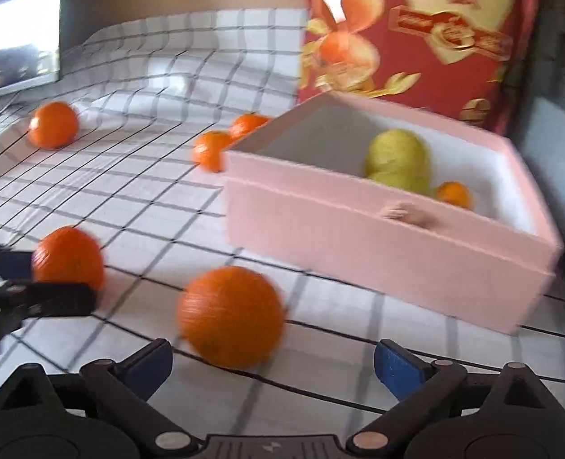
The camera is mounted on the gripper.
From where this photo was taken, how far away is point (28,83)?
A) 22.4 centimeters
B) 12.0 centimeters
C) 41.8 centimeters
C)
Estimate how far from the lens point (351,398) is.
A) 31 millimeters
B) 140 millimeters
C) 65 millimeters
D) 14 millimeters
B)
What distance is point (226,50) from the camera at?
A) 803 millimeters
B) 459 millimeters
B)
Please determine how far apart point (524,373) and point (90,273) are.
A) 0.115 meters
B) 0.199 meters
B)
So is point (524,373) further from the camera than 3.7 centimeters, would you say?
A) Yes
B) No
A)
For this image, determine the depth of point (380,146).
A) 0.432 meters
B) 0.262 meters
B)
